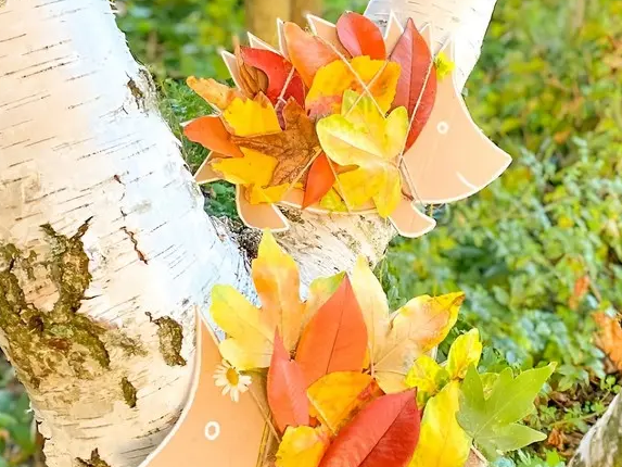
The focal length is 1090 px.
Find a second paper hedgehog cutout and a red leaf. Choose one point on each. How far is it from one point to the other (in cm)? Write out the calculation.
Second paper hedgehog cutout: pixel (324, 429), depth ≈ 58.3 cm
Red leaf: pixel (415, 79), depth ≈ 69.5 cm
Difference across the image ≈ 21.7 cm
Depth difference = 69.5 − 58.3 = 11.2 cm
Total distance = √(difference across the image² + depth difference²) = √(21.7² + 11.2²) = 24.4 cm
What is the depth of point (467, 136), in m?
0.72
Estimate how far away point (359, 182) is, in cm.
67.8
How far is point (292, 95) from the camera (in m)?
0.68
